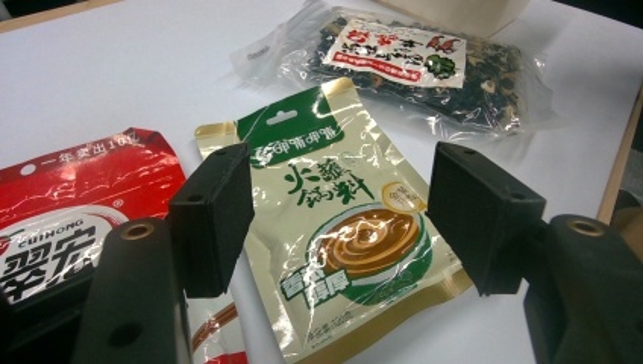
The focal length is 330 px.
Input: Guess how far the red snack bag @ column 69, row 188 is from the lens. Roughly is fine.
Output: 19 centimetres.
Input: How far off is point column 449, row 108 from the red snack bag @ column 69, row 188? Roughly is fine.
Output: About 27 centimetres apart.
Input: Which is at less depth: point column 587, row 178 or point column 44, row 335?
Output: Point column 44, row 335, it seems.
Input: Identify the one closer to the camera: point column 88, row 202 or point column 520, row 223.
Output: The closer one is point column 520, row 223.
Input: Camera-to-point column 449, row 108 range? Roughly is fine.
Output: It's roughly 26 centimetres from the lens.
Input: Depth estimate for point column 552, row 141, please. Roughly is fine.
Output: The camera is 28 centimetres from point column 552, row 141.
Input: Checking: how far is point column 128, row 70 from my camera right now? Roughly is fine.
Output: The depth is 29 centimetres.
